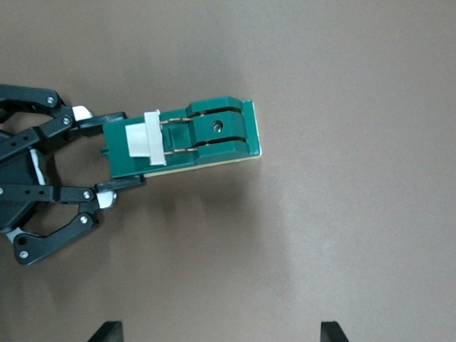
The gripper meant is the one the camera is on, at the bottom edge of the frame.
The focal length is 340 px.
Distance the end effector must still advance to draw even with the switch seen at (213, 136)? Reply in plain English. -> Projected onto the approach axis, the distance from the fingertips to the switch seen at (213, 136) comes to 9.4 cm.
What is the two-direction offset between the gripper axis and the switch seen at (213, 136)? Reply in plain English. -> The in-plane displacement from the gripper axis to the switch seen at (213, 136) amounts to 1.1 cm to the left and 10.3 cm up.
